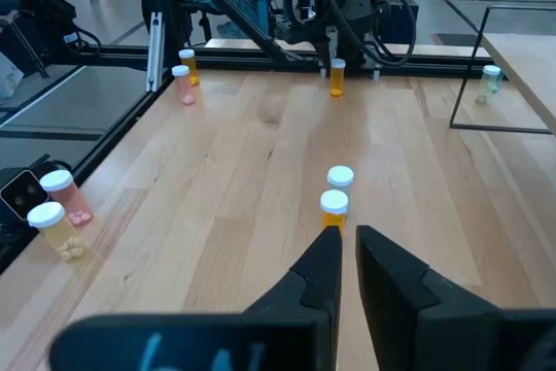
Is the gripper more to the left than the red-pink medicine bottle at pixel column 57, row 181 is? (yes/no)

no

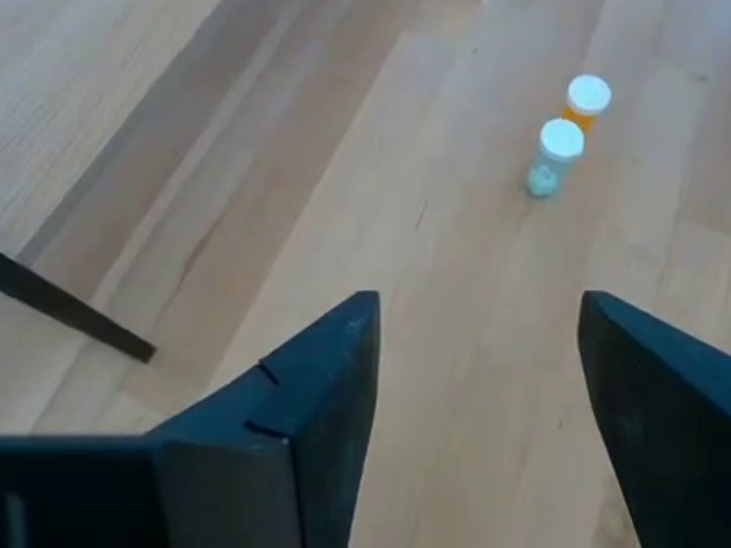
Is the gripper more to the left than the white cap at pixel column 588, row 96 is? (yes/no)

yes

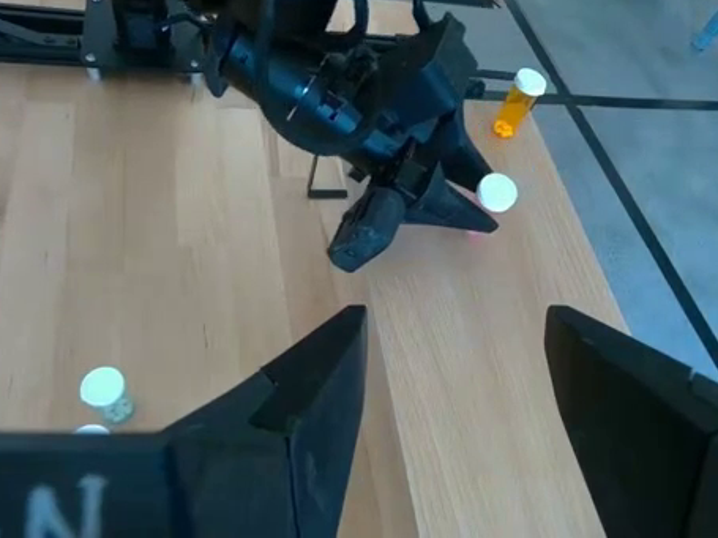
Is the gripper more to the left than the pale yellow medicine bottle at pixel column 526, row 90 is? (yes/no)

yes

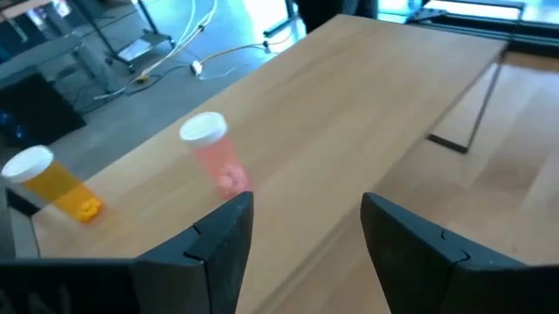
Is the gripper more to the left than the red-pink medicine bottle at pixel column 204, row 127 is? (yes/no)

no

